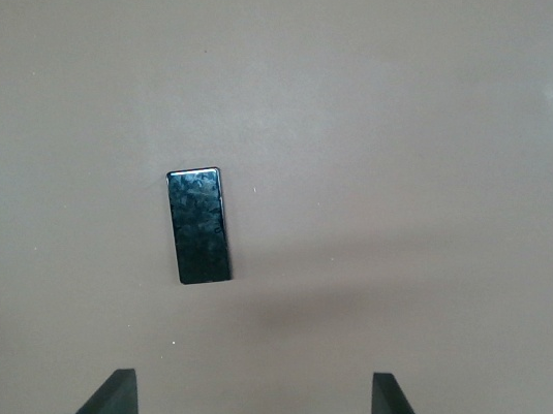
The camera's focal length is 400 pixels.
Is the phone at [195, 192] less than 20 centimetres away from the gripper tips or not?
no
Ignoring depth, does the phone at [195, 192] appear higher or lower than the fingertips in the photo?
higher
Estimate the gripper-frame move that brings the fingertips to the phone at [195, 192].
10.7 centimetres left, then 7.4 centimetres up, then 39.4 centimetres forward
